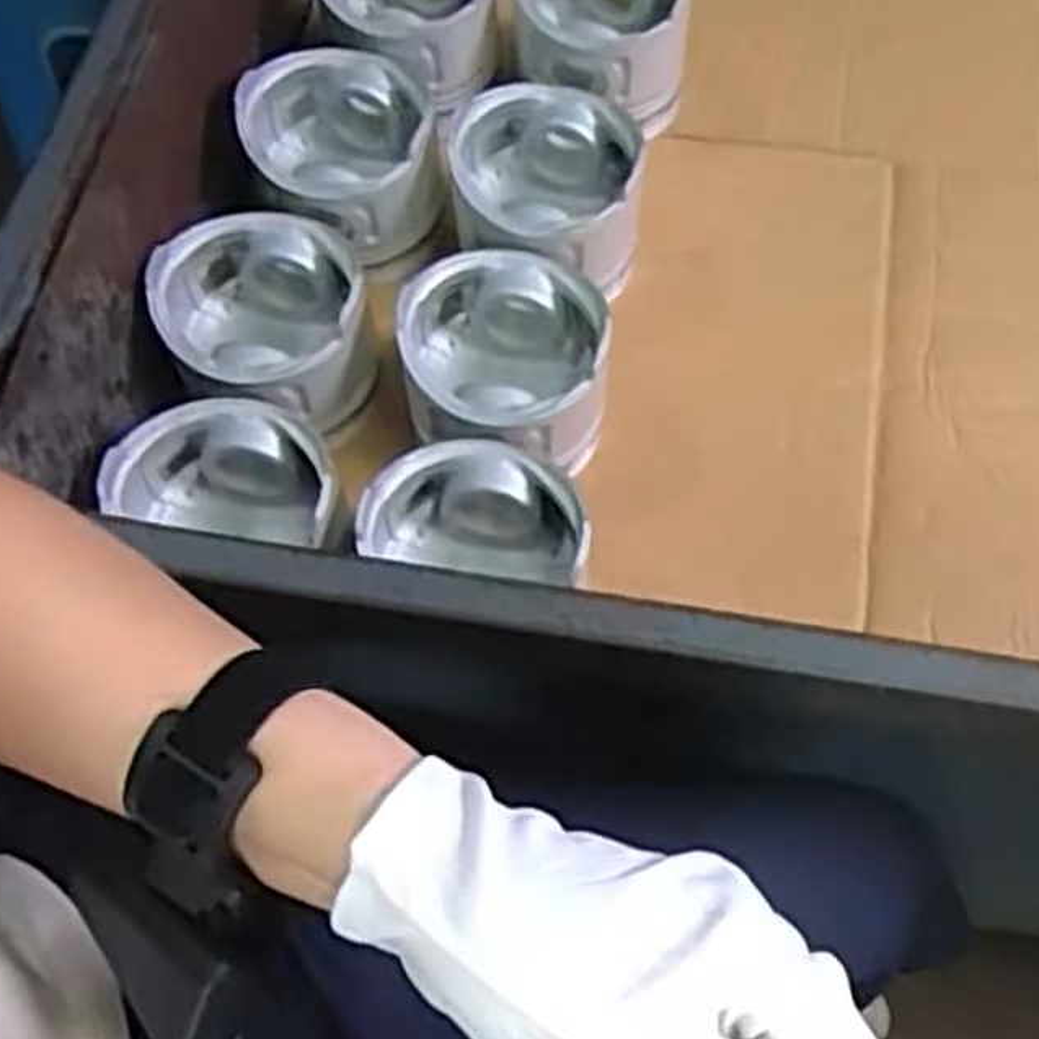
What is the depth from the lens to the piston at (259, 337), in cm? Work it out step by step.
Edge pixels: (147, 317), (369, 317)
True span parallel to the image plane ≈ 11.5 cm
Span in pixels = 369 - 147 = 222 px
Focal length ≈ 1240 px
Distance from the camera = focal length · true span / span in pixels = 1240 · 11.5 / 222 = 64.2 cm
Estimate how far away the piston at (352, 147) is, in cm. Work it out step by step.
Edge pixels: (366, 53), (366, 270)
True span parallel to the image plane ≈ 12.1 cm
Span in pixels = 270 - 53 = 217 px
Distance from the camera = focal length · true span / span in pixels = 1240 · 12.1 / 217 = 69.1 cm
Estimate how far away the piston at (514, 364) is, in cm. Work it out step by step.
Edge pixels: (533, 254), (534, 457)
True span parallel to the image plane ≈ 10.4 cm
Span in pixels = √((534 - 533)² + (457 - 254)²) = 203 px
Distance from the camera = focal length · true span / span in pixels = 1240 · 10.4 / 203 = 63.5 cm
